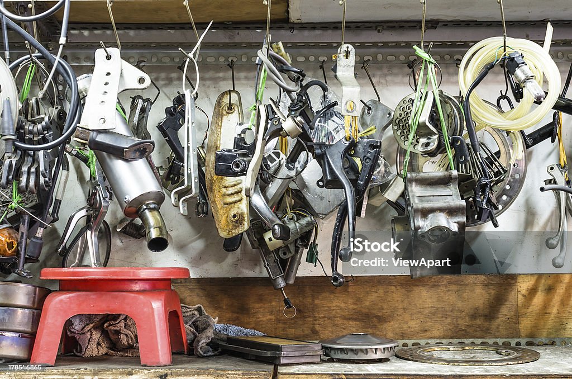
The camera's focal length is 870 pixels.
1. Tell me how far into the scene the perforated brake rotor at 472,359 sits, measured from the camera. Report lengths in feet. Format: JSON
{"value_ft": 4.0}
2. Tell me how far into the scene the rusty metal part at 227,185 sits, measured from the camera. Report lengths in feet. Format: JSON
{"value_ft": 4.2}
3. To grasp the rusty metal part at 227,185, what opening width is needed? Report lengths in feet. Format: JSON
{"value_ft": 0.2}
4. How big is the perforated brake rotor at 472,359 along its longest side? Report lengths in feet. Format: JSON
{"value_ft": 0.7}
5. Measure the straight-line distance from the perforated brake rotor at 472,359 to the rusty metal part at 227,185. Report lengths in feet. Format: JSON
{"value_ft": 1.4}
